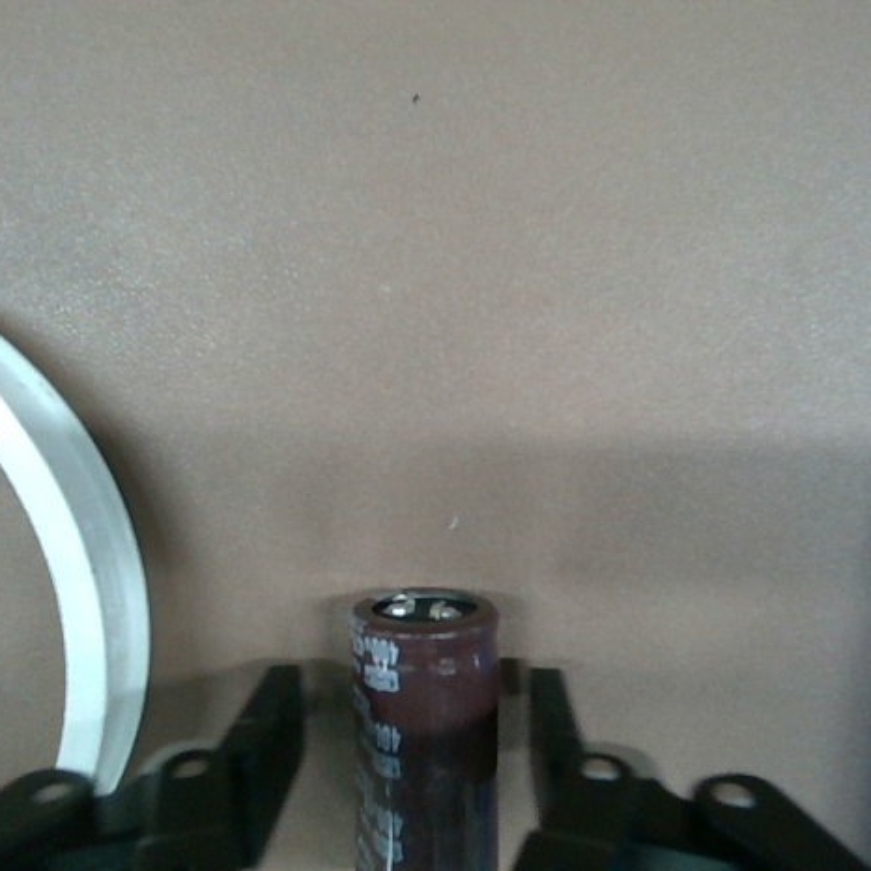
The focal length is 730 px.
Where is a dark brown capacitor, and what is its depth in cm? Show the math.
Location: (425, 731)
Opposite edges: (356, 742), (496, 742)
Size in the image = 496 - 356 = 140 px
Real size ≈ 2.7 cm
Depth = focal length × real size / size in the image = 730 × 2.7 / 140 = 14.1 cm
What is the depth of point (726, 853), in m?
0.099
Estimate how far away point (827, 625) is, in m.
0.165
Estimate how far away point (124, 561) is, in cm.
14.4
